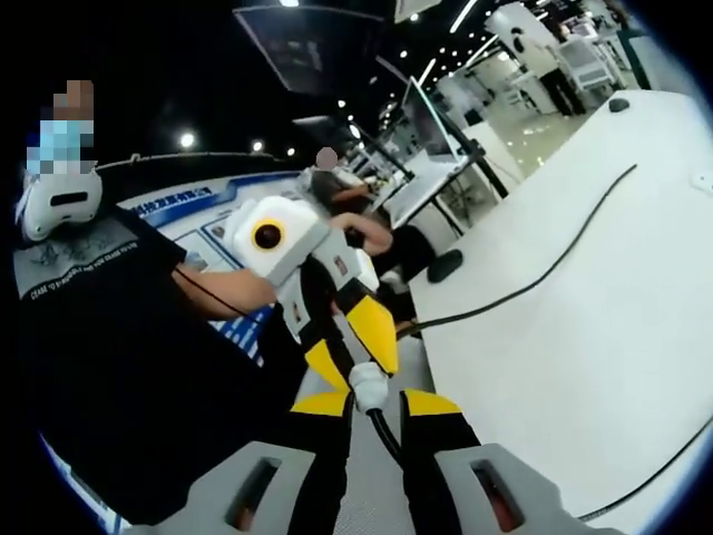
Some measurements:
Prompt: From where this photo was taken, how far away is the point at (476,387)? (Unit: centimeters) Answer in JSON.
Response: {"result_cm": 26.1}

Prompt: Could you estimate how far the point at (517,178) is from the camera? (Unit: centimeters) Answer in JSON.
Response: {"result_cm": 163.7}

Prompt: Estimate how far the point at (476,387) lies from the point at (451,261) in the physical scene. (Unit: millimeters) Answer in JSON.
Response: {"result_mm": 300}

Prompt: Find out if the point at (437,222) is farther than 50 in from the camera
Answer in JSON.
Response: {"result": true}

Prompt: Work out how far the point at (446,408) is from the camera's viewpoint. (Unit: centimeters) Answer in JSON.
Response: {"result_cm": 7.9}

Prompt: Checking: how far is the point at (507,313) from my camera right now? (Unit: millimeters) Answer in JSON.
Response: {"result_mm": 304}

